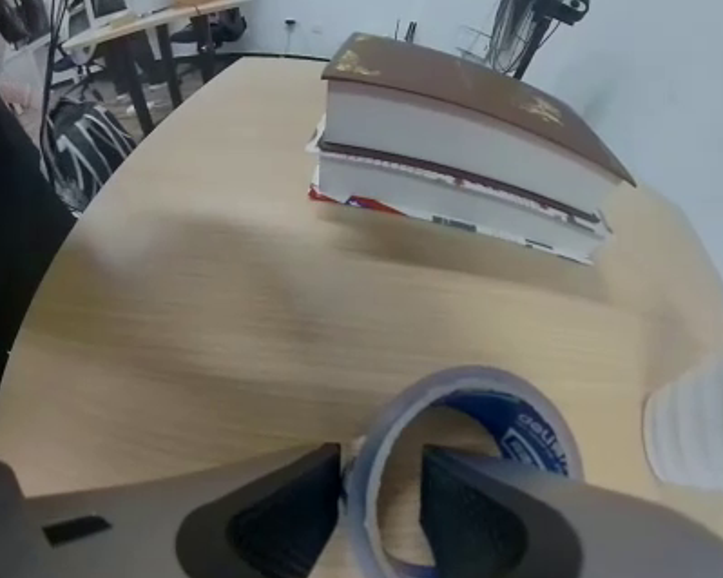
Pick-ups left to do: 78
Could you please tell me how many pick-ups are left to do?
There are 78 pick-ups left to do.
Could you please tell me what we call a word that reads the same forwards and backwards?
A palindrome
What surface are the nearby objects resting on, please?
A light wooden table
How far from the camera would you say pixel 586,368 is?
15.6 cm.
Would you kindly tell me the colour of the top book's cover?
The top book's cover is brown.
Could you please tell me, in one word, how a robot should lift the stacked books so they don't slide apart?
Slowly
